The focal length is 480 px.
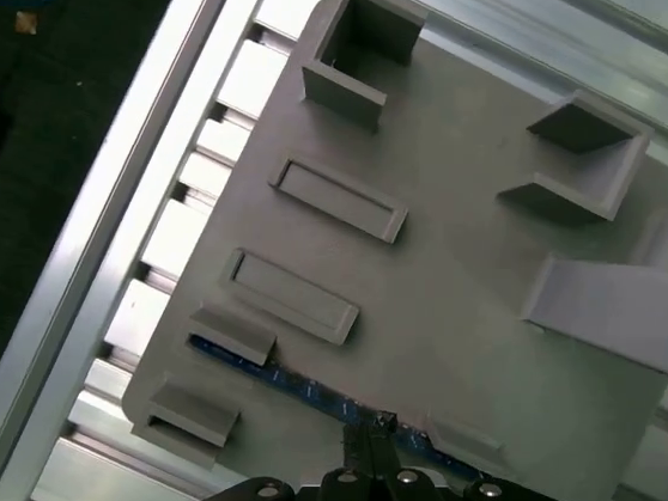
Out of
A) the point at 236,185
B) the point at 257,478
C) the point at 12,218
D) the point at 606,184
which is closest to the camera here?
the point at 257,478

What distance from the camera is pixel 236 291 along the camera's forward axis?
195 millimetres

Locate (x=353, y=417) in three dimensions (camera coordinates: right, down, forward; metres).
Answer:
(0.008, 0.070, 0.197)

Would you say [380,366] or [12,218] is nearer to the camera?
[380,366]

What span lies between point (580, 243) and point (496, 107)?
71mm

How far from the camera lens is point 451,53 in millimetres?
211

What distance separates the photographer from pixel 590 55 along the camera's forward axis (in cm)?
21.4

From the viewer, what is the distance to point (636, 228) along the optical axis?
0.688 feet

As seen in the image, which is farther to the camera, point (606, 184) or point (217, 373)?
point (217, 373)

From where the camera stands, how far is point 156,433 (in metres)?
0.184

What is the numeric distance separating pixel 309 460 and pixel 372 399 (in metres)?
0.039

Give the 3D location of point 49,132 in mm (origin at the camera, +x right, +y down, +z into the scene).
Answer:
(-604, -252, 1001)

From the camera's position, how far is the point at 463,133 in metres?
0.206

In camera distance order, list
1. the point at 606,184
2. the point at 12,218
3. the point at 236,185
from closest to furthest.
the point at 606,184 < the point at 236,185 < the point at 12,218

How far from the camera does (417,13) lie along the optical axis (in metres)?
0.167

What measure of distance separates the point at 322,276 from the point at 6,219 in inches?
41.61

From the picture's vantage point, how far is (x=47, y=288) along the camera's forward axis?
211 millimetres

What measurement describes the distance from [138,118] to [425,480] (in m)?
0.185

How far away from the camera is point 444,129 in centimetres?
20.6

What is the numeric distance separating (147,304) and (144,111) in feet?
0.282

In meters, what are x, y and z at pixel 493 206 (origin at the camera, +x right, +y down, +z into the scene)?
(0.070, -0.019, 0.207)

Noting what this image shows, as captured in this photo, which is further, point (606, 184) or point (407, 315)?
point (407, 315)

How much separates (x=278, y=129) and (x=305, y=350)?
97 millimetres
